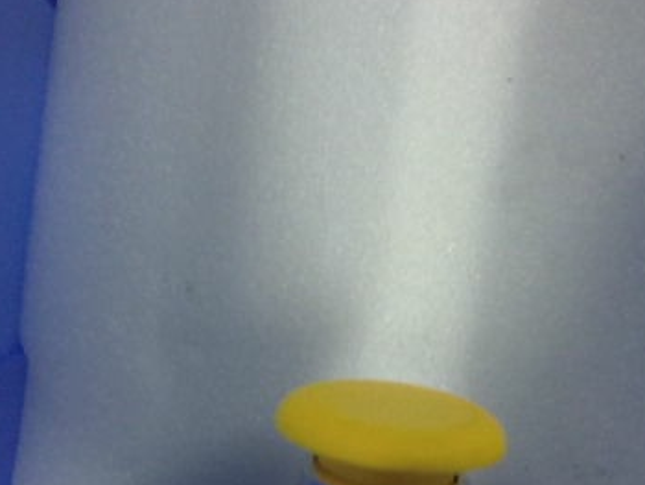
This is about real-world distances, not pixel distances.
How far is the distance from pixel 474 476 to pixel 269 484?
1.74 inches

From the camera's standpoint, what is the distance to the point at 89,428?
7.13 inches

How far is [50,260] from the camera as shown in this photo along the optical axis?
0.592 feet

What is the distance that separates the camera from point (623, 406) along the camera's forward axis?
18.5cm

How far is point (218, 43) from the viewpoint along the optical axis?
0.598ft

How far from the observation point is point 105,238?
7.13 inches

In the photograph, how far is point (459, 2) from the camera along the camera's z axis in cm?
18.4

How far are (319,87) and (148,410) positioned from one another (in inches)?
3.07

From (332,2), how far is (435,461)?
0.097m

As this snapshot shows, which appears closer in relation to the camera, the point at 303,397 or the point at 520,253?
the point at 303,397

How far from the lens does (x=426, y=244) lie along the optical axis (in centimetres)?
18.3

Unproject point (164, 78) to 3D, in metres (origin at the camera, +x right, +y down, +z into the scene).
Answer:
(-0.033, -0.035, 0.182)

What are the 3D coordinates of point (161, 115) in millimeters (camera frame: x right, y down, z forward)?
(-34, -27, 182)

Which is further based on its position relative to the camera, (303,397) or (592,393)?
(592,393)

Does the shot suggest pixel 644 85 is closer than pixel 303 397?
No

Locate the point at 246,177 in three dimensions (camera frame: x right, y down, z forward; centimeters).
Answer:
(-1.6, -1.4, 18.2)

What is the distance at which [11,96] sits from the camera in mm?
160

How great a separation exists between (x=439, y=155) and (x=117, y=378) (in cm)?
8.4

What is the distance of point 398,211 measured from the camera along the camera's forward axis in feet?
0.601

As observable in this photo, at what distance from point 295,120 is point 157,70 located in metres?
0.031

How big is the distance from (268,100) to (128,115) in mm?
30
